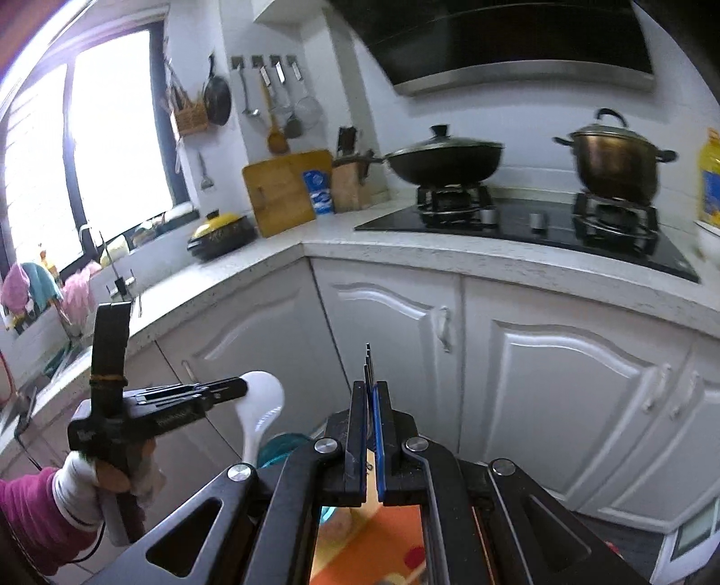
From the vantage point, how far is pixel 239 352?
26.47 inches

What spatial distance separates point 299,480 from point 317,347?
2.673 ft

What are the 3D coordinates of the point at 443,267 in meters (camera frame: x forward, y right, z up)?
(0.453, 0.138, 0.089)

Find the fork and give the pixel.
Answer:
[368, 360]

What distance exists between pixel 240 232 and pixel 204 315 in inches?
16.93

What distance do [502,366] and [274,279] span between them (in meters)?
0.582

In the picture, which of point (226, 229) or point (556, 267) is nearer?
point (556, 267)

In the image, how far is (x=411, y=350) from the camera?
660mm

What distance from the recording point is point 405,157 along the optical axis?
569 mm

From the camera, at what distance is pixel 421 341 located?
61.8 cm

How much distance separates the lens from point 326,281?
0.763 m

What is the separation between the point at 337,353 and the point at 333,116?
0.951 meters

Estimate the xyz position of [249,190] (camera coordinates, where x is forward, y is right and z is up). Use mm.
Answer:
(839, -397, 451)

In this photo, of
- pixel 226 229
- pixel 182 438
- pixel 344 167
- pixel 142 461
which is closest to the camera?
pixel 142 461

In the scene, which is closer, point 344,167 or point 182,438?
point 182,438

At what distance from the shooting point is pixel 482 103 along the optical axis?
65.4 cm

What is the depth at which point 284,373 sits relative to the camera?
796mm

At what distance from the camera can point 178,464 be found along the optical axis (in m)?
0.572
